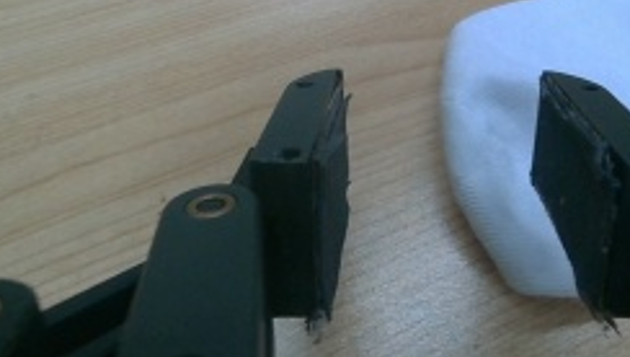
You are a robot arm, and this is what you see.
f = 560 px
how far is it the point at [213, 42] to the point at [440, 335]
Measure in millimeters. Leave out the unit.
95
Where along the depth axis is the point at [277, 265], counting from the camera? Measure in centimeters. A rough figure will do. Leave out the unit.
8
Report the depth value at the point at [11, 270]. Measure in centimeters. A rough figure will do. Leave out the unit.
13
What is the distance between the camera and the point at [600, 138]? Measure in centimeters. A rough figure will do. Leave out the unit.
8
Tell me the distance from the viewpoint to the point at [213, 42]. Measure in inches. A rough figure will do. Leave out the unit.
6
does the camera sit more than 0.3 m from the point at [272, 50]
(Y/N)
N
